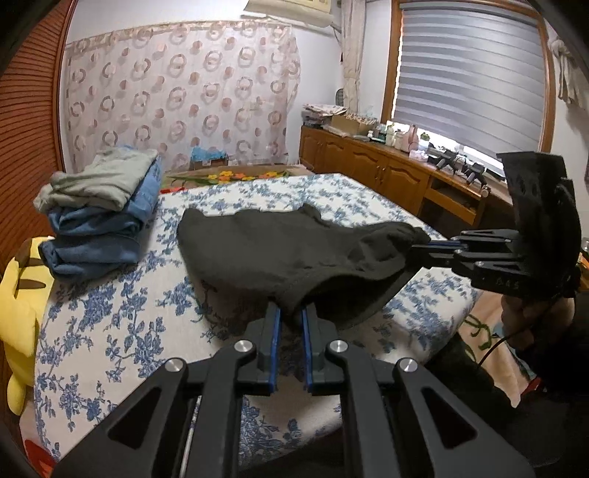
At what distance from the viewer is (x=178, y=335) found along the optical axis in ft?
0.586

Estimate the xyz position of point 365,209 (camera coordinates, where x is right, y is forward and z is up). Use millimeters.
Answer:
(149, 444, 71)

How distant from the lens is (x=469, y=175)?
3.371 ft

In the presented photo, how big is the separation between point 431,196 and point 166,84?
2.206 m

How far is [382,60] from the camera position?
4.798 feet

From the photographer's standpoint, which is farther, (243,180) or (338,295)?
(243,180)

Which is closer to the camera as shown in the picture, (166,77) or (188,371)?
(188,371)

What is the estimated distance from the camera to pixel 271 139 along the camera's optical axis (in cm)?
208.1

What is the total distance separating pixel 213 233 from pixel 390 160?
1.475 m

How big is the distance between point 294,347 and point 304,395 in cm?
4.7

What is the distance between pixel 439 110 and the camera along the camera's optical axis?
4.215 ft

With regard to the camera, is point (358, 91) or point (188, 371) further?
point (358, 91)

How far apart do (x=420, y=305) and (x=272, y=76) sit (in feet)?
7.361

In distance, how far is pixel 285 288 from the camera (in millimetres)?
113

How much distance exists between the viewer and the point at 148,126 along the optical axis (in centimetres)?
146.1

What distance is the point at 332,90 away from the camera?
2.078 metres

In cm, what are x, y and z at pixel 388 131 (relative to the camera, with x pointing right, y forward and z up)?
(82.7, 165.1, 97.9)

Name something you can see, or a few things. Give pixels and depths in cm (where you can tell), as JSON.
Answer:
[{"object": "yellow plush toy", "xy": [18, 313]}, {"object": "grey-green garment", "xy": [98, 186]}, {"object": "blue-flowered bedspread", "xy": [122, 331], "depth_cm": 16.4}]
